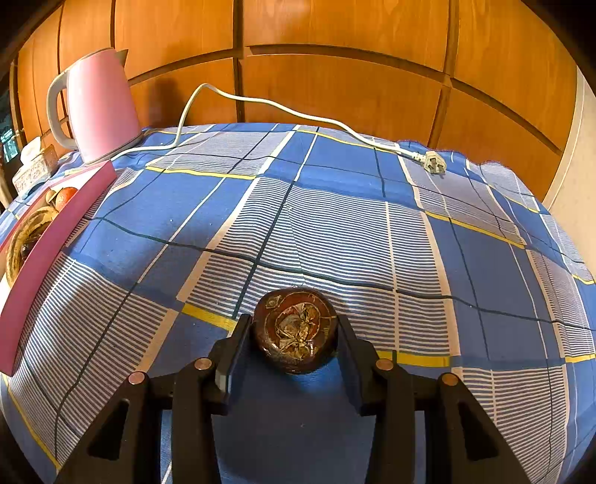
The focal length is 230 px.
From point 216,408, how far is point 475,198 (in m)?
0.36

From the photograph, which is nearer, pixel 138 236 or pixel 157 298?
pixel 157 298

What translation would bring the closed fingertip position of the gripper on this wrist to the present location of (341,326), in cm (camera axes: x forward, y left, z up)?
(-2.6, -2.2, 0.5)

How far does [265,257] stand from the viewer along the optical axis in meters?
0.16

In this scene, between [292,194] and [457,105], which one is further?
[457,105]

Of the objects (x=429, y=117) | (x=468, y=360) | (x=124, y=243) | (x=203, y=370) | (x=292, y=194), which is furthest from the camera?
(x=429, y=117)

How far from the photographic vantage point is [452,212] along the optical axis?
0.686ft

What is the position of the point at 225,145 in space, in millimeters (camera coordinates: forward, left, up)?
(297, 99, 169)

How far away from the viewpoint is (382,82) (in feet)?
0.95

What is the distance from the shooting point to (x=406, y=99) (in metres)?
0.30

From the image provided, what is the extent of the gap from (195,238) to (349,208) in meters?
0.14

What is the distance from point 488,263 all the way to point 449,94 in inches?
13.17

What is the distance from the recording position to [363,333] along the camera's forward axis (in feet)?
0.39

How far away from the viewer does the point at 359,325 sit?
123 millimetres

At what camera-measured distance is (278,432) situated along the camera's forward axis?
0.08 m

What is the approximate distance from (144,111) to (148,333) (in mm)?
583

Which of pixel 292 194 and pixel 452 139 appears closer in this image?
pixel 292 194

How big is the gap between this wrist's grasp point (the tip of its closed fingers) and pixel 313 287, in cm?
2.5

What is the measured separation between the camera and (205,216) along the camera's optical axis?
0.611 feet

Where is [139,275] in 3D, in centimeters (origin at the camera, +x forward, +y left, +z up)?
(14.0, 11.2, -1.1)

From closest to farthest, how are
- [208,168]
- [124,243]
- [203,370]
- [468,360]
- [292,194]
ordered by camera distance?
1. [203,370]
2. [468,360]
3. [124,243]
4. [292,194]
5. [208,168]

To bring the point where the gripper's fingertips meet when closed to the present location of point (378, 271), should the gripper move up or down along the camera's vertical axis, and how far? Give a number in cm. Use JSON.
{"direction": "up", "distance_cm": 2.8}

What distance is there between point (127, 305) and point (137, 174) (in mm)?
211

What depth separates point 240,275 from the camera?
0.477 ft

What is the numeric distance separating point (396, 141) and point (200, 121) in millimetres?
413

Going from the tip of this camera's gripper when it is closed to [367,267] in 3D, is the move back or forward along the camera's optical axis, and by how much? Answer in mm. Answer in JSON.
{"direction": "forward", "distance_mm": 25}

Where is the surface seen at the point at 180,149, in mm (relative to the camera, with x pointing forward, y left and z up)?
(292, 174, 169)
